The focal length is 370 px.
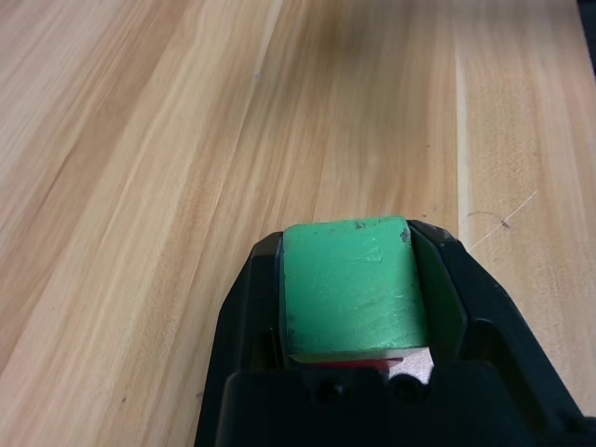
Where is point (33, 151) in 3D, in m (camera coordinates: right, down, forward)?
(-0.169, -0.047, 0.232)

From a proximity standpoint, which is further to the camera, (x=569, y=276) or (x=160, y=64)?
(x=160, y=64)

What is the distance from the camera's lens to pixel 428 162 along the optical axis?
223mm

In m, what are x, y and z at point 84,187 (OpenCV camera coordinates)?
(-0.130, -0.022, 0.220)

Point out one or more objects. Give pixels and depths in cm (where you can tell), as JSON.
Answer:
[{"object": "green block", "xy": [353, 288], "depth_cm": 11.9}, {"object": "red block", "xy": [352, 363]}]

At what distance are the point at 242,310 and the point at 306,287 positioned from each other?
3.4 centimetres

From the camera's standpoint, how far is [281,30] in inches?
10.82

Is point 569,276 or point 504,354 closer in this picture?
point 504,354

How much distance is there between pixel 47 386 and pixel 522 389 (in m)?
0.199

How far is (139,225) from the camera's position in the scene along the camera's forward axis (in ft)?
0.689

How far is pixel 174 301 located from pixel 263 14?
226 millimetres

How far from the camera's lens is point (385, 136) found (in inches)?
9.13

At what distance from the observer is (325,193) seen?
21.7 centimetres

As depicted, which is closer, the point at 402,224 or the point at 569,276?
the point at 402,224

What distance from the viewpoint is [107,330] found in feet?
0.607

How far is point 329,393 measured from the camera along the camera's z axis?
0.062 m

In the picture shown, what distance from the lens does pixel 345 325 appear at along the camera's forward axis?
116 millimetres

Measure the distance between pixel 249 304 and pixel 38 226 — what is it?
0.181m
